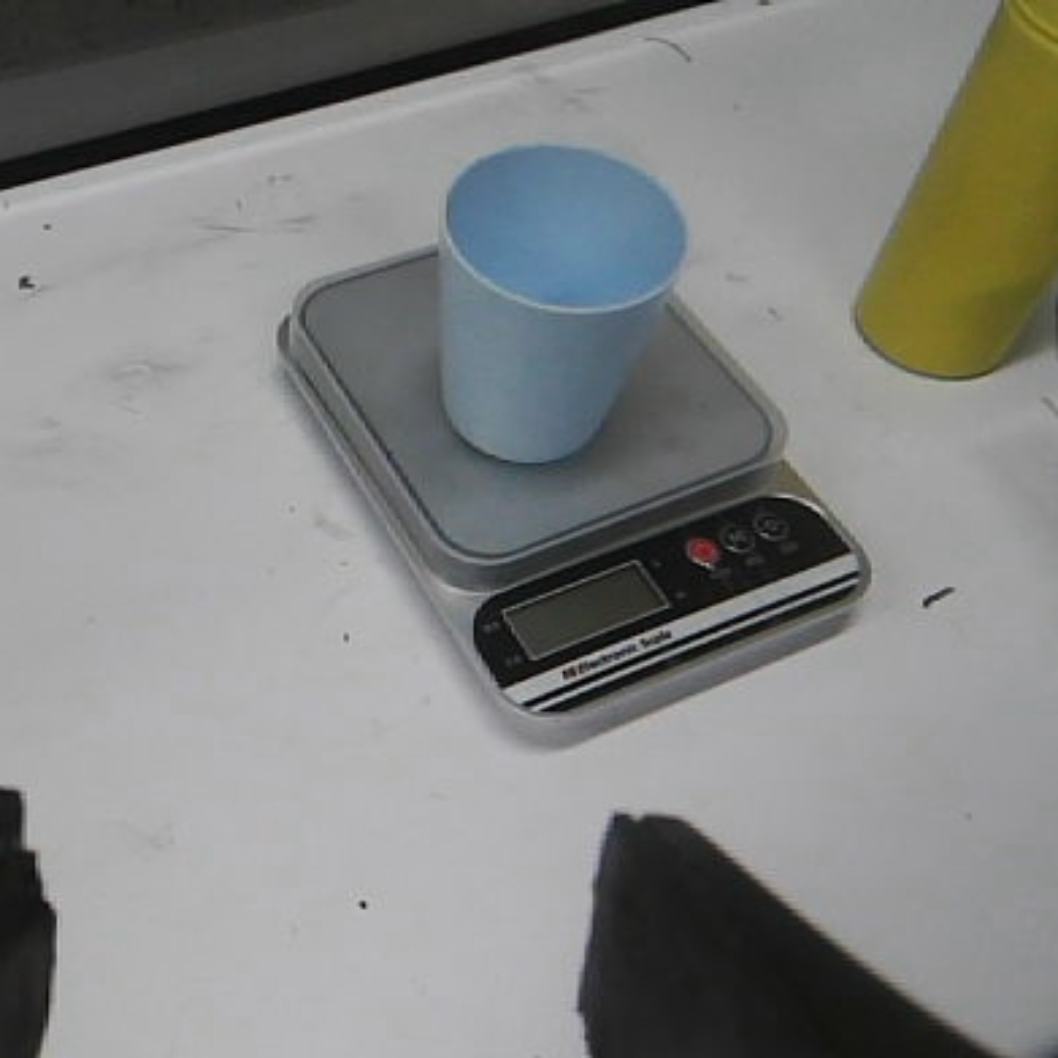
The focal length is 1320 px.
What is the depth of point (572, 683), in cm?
42.4
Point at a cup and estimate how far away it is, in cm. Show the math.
Position in the image: (564, 242)
Endpoints: (562, 147), (562, 455)
Apparent size = 455 - 147 = 308 px
Actual size ≈ 9.9 cm
Distance from the camera = focal length · actual size / apparent size = 1320 · 9.9 / 308 = 42.4 cm
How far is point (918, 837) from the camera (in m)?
0.421
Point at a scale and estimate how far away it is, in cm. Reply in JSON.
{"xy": [610, 580], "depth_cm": 44.7}
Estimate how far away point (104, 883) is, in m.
0.399
